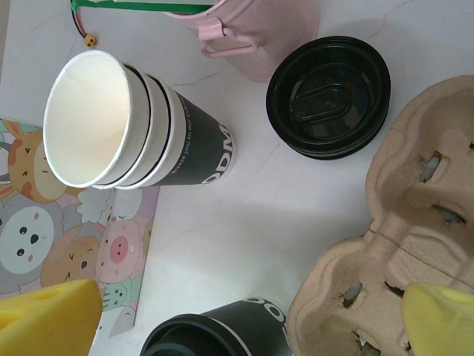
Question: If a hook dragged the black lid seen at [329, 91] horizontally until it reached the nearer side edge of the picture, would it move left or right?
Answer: Right

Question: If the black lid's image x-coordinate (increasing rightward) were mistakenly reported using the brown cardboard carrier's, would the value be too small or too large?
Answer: Too large

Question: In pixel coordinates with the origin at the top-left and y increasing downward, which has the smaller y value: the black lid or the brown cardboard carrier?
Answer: The black lid

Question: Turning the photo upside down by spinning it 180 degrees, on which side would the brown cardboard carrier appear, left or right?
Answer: Left

